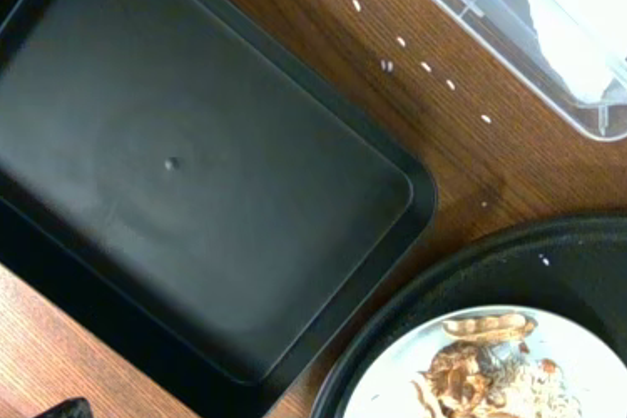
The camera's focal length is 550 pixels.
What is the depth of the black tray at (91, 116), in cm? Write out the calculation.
Real span ≈ 19.3 cm
Opposite edges: (40, 290), (246, 21)
Span in the image = √((246 - 40)² + (290 - 21)²) = 339 px
Distance = focal length · real span / span in the image = 550 · 19.3 / 339 = 31.3 cm
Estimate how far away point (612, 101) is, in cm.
31.5
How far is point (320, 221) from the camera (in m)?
0.329
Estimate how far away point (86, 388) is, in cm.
34.6
